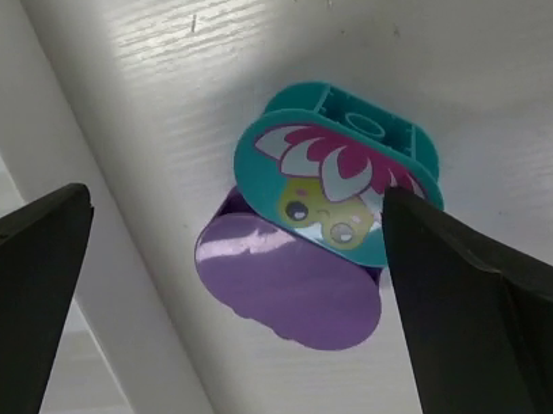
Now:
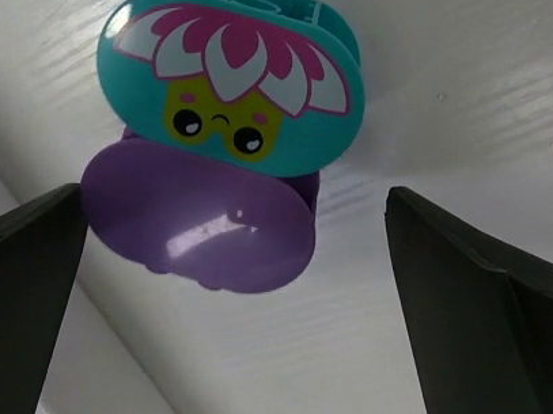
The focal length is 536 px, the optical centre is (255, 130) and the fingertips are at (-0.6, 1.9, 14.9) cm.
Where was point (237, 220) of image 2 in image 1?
[319, 292]
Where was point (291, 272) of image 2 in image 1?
[353, 339]
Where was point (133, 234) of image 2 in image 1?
[231, 284]
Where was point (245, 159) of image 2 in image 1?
[336, 246]
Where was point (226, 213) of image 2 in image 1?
[311, 283]
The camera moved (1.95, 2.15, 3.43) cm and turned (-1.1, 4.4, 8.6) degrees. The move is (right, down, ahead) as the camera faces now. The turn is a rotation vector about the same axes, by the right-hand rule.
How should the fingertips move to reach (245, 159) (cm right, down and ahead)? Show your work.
Same point in image 1: (336, 246)
Lens distortion: small
With the camera's turn undone = (336, 246) rotated by (1.1, -4.4, -8.6) degrees = (310, 224)
Parallax in x = 310 - 245 = 65 px
Pixels from centre = 310 - 255 = 55 px
Depth = (focal length * move right - pixels from centre * move ahead) / parallax = (536 * 1.95 - 55 * 3.43) / 65 = (1045.2 - 188.65) / 65 = 856.55 / 65 = 13.2 cm
Right of the camera = (x - centre x) * depth / focal length = (245 - 255) * 13.2 / 536 = -0.2 cm
Down from the camera = (y - centre y) * depth / focal length = (159 - 130) * 13.2 / 536 = 0.7 cm
Offset = (right, down, depth) - fingertips = (-0.2, 0.7, 13.2) - (-0.6, 1.9, 14.9) = (0.4, -1.2, -1.7) cm
Between the fingers? no
